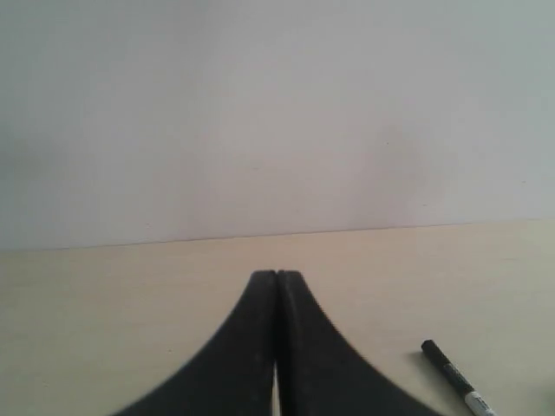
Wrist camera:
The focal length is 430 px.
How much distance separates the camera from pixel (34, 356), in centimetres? 44.2 centimetres
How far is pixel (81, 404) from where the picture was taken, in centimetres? 38.8 centimetres
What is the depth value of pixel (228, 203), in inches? 26.6 inches
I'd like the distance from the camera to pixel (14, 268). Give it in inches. 23.6 inches
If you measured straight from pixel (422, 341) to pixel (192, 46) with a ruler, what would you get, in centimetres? 46.4 centimetres
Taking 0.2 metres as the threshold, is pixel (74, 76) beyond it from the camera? yes
